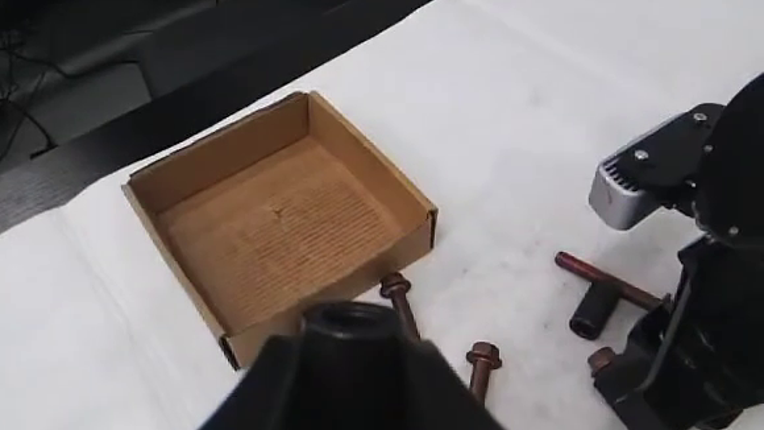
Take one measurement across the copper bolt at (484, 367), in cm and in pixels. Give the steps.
True size ≈ 2.8 cm
Opposite edges: (482, 341), (487, 393)
Apparent size = √((487 - 482)² + (393 - 341)²) = 52 px
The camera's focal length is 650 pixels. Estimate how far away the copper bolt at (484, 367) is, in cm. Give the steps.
Distance = focal length · true size / apparent size = 650 · 2.8 / 52 = 35.0 cm
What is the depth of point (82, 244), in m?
0.463
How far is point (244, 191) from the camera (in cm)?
47.9
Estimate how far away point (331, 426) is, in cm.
10.5
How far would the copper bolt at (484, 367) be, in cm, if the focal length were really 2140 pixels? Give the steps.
Distance = focal length · true size / apparent size = 2140 · 2.8 / 52 = 115.2 cm
